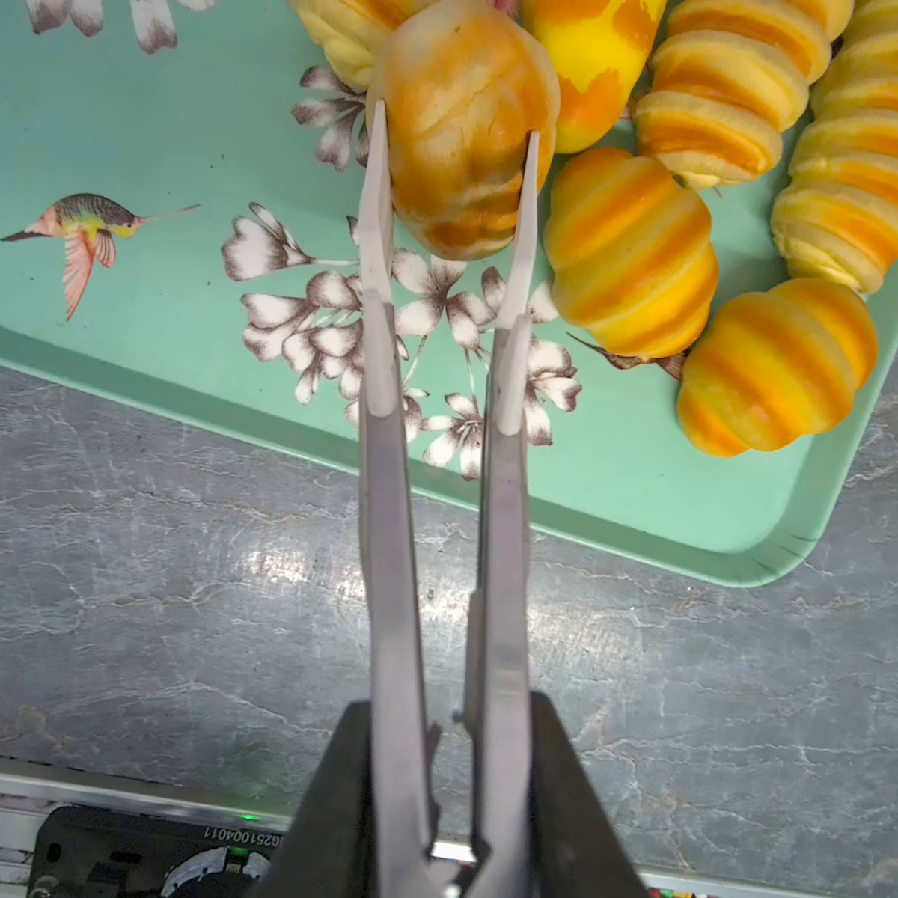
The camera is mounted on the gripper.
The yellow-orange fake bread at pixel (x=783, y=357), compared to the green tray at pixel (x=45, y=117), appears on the right side in the image.
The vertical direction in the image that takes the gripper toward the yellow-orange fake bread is up.
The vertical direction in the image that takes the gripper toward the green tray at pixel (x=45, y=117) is up.
